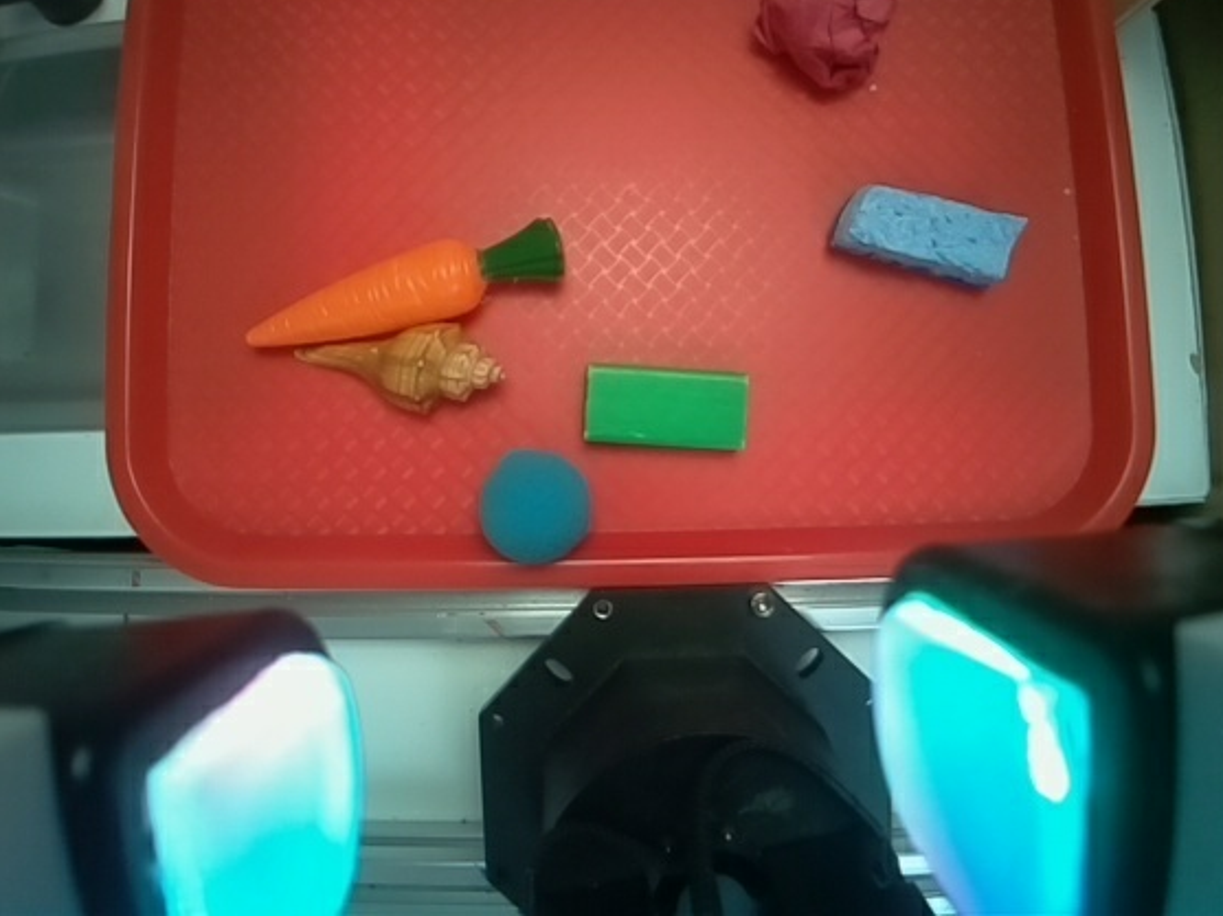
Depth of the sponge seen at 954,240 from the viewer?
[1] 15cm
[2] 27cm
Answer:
2
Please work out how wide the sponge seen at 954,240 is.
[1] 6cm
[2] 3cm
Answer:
2
